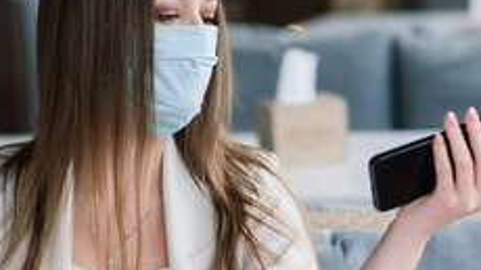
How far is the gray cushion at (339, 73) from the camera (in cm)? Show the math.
Edges: (232, 78), (392, 74)
Actual size ~ 32.7 cm
Size in the image = sqrt((392 - 232)**2 + (78 - 74)**2) = 160 px
Focal length ~ 2150 px
Distance = focal length * actual size / size in the image = 2150 * 32.7 / 160 = 439.4 cm
